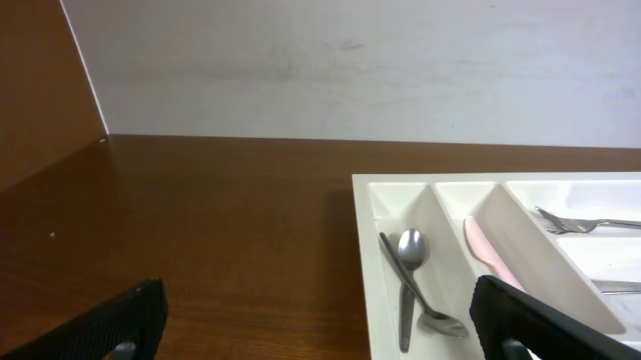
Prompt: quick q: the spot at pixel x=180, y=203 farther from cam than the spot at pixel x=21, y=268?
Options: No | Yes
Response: Yes

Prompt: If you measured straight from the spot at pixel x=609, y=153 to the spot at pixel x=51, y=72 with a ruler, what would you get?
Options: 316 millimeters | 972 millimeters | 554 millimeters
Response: 972 millimeters

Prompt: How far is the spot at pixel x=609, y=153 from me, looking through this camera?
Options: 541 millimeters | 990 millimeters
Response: 541 millimeters

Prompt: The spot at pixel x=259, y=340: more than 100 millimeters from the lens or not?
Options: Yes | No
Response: Yes

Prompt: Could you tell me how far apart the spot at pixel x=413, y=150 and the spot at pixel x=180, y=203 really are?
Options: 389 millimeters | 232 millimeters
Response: 389 millimeters

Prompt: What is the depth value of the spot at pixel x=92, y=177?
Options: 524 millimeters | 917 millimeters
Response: 524 millimeters

